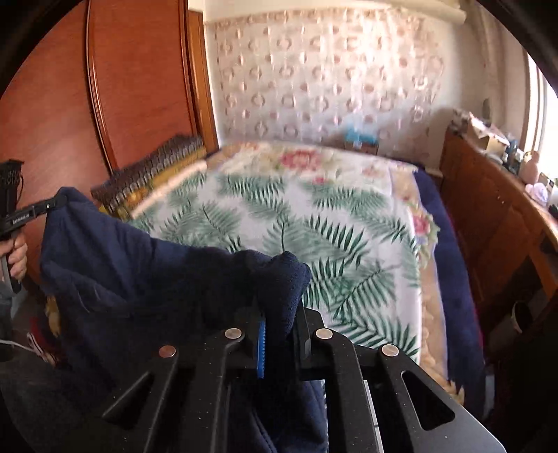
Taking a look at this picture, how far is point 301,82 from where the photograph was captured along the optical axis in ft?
5.384

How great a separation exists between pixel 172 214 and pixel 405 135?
201.2 centimetres

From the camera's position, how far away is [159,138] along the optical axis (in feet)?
3.435

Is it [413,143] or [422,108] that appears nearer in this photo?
[422,108]

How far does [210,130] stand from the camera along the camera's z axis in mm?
2107

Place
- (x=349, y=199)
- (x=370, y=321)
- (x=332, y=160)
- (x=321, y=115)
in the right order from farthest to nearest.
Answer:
(x=321, y=115)
(x=332, y=160)
(x=349, y=199)
(x=370, y=321)

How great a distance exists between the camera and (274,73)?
5.410 ft

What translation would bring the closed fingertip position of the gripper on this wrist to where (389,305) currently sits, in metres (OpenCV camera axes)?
(0.116, 0.035, 0.072)

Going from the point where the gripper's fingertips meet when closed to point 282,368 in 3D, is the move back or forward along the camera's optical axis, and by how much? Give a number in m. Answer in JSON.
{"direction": "back", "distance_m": 0.050}

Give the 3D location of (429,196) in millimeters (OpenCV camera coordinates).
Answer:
(754, -209, 886)

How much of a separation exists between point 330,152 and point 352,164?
21.9 centimetres

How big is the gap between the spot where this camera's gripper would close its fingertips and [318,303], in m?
0.095

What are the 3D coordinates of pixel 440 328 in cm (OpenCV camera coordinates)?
(39.9, 22.2, 38.8)

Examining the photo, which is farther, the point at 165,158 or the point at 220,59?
the point at 220,59

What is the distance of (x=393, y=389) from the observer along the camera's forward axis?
1.74 inches

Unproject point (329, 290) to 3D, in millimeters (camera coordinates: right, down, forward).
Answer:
(54, 56, 221)

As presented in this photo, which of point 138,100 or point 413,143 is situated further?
point 413,143

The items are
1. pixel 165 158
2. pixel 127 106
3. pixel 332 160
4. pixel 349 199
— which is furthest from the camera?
pixel 332 160

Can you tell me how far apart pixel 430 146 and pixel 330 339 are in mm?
2178

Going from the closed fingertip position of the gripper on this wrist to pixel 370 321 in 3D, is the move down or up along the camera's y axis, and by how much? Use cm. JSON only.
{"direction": "down", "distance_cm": 4.5}

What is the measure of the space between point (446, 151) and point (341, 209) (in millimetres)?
1908

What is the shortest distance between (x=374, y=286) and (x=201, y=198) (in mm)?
329

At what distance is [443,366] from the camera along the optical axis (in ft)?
1.048

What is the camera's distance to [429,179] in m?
1.038

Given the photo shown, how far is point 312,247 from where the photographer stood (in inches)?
10.71

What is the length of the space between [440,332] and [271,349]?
529 mm

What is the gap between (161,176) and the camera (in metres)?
0.458
